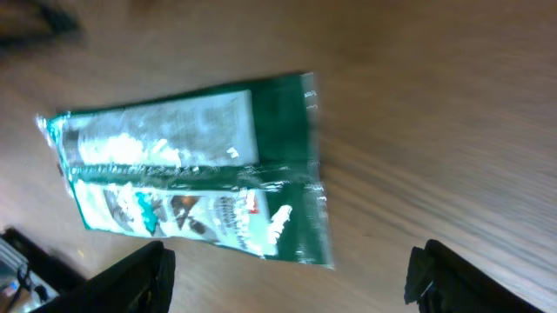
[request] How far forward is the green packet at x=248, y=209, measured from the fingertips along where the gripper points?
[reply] Approx. 11.4 cm.
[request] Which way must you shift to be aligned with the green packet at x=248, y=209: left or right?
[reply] Left, that's it.
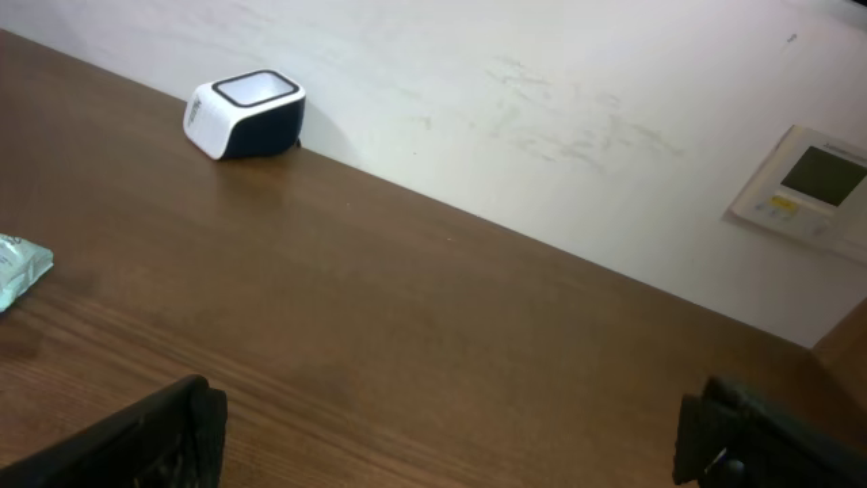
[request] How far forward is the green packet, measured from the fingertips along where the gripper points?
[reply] Approx. 16.5 cm.
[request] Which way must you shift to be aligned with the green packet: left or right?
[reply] Left, that's it.
